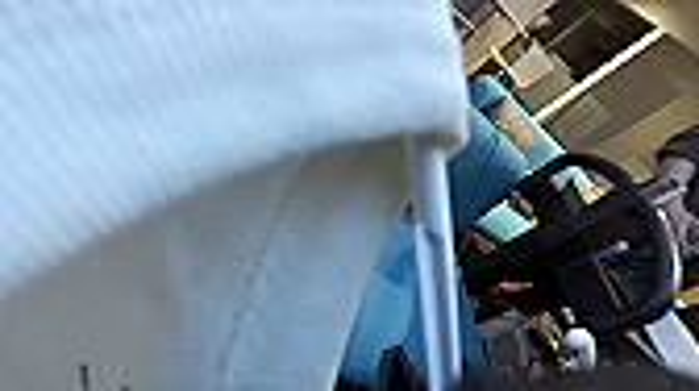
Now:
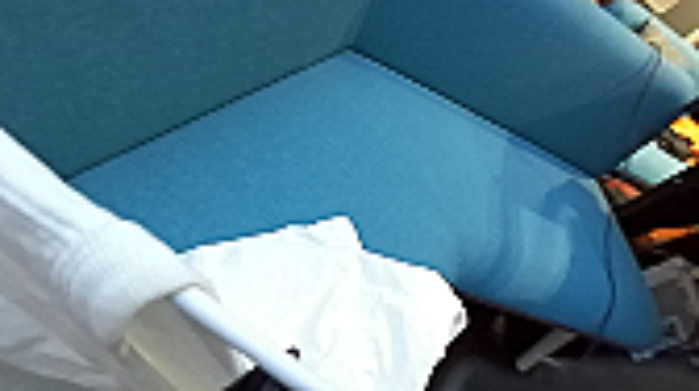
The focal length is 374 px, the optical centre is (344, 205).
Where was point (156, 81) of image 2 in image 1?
out of view
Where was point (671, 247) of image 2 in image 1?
[510, 300]
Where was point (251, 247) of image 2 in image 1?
out of view
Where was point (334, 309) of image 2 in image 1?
out of view
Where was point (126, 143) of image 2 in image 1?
out of view
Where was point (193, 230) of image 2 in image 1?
out of view
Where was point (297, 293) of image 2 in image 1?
out of view
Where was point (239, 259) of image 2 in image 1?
out of view
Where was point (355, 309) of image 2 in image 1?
out of view
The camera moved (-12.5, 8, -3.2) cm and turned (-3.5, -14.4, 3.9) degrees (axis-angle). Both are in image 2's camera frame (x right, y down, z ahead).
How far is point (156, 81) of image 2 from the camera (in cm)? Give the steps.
In image 1: out of view, so can't triangulate
Depth ~ 45.5 cm
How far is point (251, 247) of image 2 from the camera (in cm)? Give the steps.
In image 1: out of view, so can't triangulate
Depth ~ 44.6 cm
